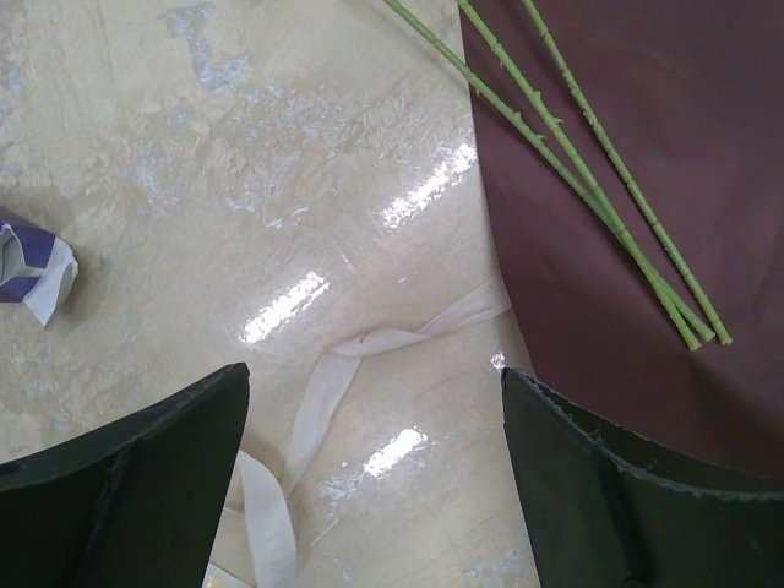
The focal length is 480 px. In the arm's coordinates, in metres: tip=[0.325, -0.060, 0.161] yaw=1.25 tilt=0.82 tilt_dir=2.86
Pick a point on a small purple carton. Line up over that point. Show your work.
Small purple carton: at (39, 268)
Where the gripper would land: (392, 331)
Error right in the image: about -0.208 m
Error up in the image: about 0.036 m
Image right, in the arm's axes = (cos(yaw), sin(yaw)) = (cos(1.25), sin(1.25)) = (0.315, 0.949)
Image up, in the arm's axes = (-sin(yaw), cos(yaw)) = (-0.949, 0.315)
Move = error right * image right + error up * image up = -0.208 * (0.315, 0.949) + 0.036 * (-0.949, 0.315) = (-0.100, -0.186) m
New position = tip + move = (0.325, -0.060) + (-0.100, -0.186) = (0.225, -0.246) m
Length of the move = sqrt((-0.100)^2 + (-0.186)^2) = 0.211 m
Lined up to begin with (within 0.02 m)? 0.211 >= 0.02, so no
